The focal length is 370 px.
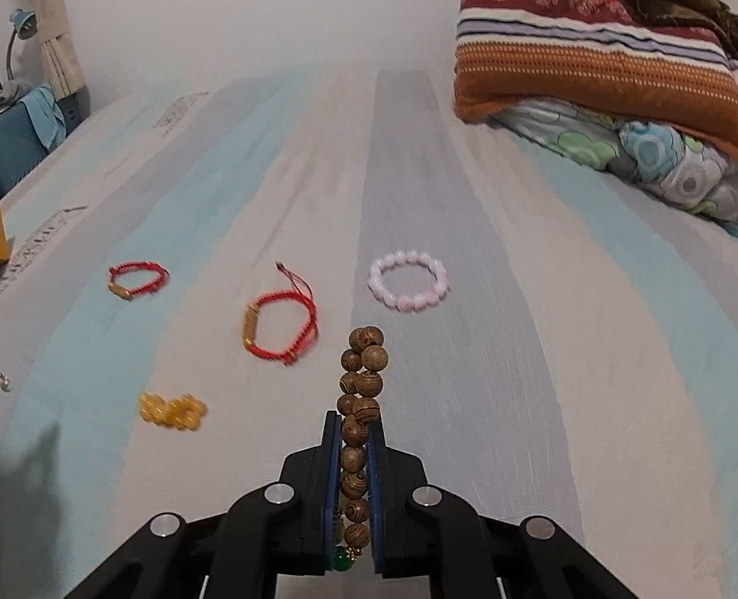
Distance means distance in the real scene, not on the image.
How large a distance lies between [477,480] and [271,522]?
0.165 metres

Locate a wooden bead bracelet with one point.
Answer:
(362,417)

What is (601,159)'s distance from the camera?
58.8 cm

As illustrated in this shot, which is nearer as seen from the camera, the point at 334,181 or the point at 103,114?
the point at 334,181

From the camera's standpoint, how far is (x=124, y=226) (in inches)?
16.14

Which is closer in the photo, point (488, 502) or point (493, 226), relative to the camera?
point (488, 502)

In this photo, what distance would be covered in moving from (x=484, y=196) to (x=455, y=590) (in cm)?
46.8

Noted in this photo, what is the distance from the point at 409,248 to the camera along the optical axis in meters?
0.353

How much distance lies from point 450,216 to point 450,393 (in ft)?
0.778

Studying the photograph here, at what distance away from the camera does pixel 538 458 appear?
19.8cm

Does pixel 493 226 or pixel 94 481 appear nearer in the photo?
pixel 94 481

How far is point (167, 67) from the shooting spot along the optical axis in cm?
89.9

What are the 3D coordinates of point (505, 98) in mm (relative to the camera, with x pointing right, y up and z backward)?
(282, 423, -639)

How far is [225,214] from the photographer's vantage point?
0.411m

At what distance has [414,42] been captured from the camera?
89.3 centimetres

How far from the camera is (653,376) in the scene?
238mm

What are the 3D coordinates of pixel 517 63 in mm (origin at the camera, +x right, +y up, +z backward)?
(286, 462, -557)

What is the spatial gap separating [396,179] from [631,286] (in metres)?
0.325
